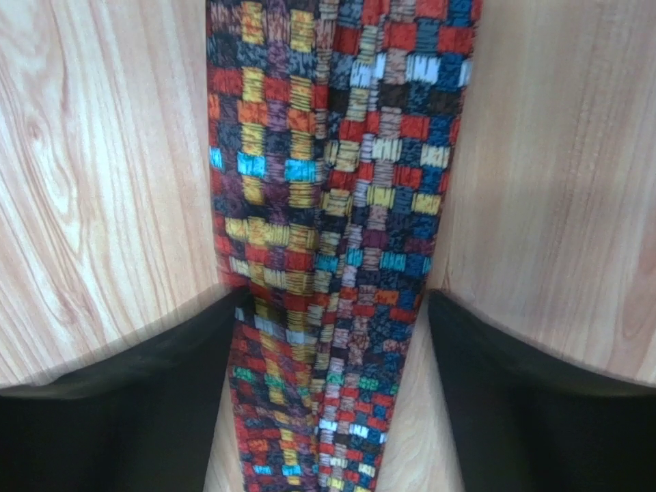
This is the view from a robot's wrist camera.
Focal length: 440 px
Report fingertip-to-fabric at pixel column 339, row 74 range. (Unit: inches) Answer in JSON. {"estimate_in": 2.8}
